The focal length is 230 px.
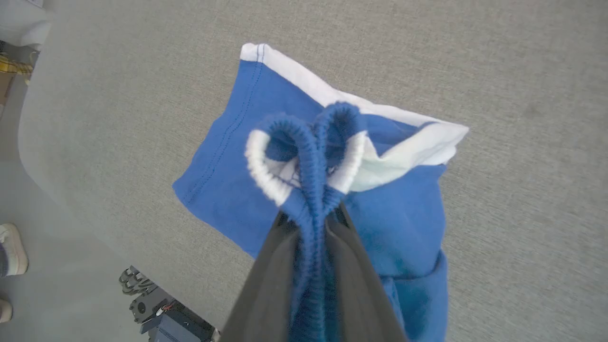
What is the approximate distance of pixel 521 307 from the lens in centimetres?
14.7

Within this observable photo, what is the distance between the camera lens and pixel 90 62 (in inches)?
11.86

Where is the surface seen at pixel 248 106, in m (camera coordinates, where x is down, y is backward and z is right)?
(-0.056, -0.205, -0.049)

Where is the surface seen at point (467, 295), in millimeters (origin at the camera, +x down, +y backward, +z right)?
(86, -157, 111)

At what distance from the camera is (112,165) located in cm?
27.1

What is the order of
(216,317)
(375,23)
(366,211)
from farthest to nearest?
1. (216,317)
2. (375,23)
3. (366,211)

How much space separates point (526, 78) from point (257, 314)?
0.218 metres

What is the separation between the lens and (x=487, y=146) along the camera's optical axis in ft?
0.522

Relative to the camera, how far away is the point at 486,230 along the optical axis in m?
0.155

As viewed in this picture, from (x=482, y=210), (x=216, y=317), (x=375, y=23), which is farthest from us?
(x=216, y=317)

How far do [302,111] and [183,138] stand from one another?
13.1cm

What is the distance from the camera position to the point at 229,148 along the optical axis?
20.6 cm

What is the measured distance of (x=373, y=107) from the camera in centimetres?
17.9

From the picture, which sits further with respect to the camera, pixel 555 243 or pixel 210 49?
pixel 210 49

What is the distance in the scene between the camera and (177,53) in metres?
0.250

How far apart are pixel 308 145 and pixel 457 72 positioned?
15.3 centimetres

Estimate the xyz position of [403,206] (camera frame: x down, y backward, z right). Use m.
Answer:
(0.023, -0.144, 0.061)

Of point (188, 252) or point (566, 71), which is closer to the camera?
point (566, 71)

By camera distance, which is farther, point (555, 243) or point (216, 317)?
point (216, 317)

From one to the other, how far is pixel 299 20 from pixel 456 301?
0.257 meters

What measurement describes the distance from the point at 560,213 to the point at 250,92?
0.240 m

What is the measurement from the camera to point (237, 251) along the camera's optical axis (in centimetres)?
21.2

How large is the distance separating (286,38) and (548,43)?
199 millimetres
